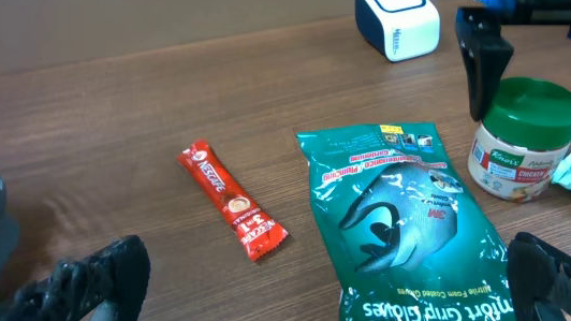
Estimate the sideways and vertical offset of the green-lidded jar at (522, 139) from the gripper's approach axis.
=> right: 0.142 m and down: 0.045 m
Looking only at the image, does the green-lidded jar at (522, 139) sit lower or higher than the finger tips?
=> higher
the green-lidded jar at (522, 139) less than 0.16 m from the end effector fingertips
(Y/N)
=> N
